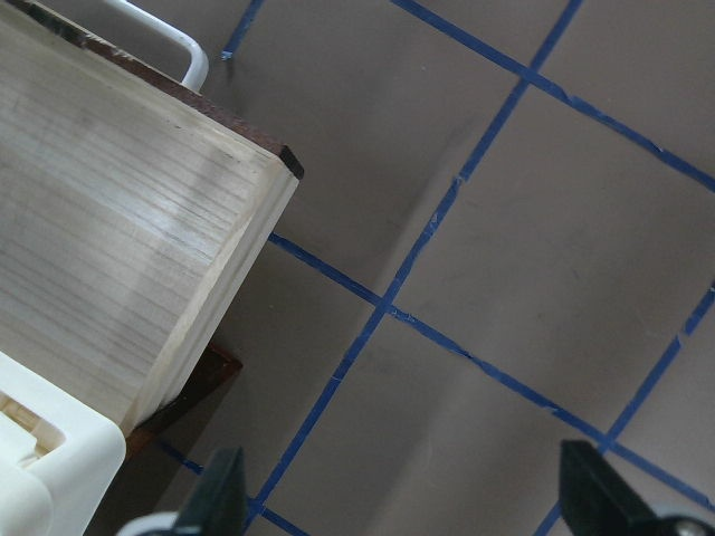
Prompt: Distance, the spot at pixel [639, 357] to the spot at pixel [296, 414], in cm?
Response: 31.7 cm

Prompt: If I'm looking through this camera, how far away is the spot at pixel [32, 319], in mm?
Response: 392 mm

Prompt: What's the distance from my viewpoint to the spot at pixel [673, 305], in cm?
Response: 45.3 cm

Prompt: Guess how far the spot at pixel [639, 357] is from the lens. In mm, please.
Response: 460 mm

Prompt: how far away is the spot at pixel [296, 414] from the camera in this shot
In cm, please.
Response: 49.9 cm

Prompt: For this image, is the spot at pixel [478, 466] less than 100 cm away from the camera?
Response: yes

